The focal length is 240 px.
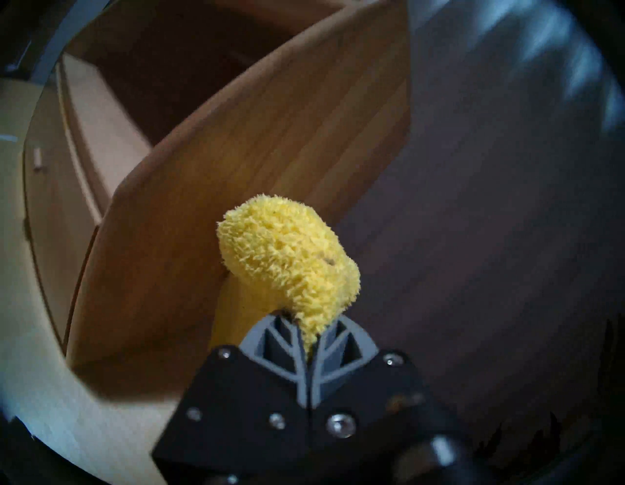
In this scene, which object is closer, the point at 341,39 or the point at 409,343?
the point at 341,39

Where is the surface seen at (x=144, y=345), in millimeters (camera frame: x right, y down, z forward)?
(-180, 115, 234)

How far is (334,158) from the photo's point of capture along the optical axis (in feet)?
0.82

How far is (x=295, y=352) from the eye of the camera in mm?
80

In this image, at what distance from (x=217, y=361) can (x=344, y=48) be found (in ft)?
0.62

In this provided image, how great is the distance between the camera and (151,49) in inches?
12.83

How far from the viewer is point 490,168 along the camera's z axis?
2.563ft

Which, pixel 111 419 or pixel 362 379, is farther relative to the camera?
pixel 111 419

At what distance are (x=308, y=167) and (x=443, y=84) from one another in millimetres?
983

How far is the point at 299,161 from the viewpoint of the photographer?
0.679 feet

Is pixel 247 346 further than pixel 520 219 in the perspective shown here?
No

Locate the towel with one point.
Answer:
(287, 254)

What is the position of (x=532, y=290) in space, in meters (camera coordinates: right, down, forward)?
(0.797, 0.179, 0.716)

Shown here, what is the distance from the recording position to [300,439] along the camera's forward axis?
0.05 meters

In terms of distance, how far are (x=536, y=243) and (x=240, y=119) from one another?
3.389 ft

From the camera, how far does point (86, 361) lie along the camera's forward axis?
175 millimetres

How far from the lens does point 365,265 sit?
0.93 m

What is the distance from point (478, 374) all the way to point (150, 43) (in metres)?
1.31
